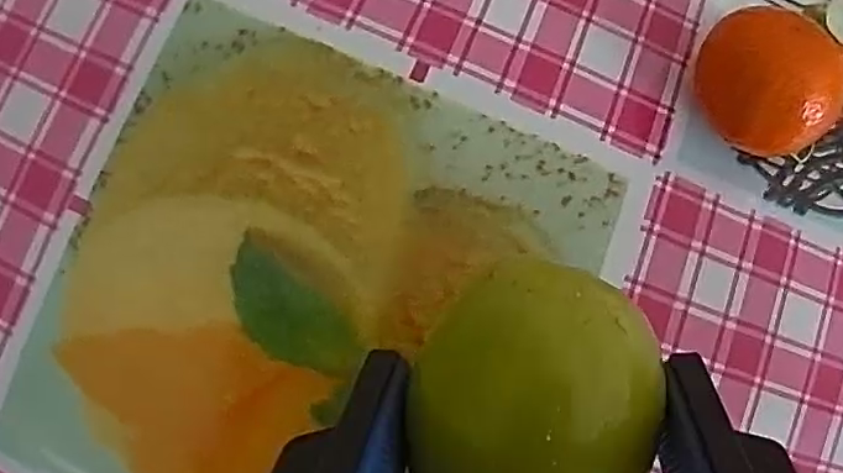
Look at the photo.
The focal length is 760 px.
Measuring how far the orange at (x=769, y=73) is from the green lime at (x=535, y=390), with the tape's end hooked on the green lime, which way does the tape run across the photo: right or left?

Right.

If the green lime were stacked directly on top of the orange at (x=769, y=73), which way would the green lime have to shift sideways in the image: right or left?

Right.

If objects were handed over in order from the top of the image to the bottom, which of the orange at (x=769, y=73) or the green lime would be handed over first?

The orange.

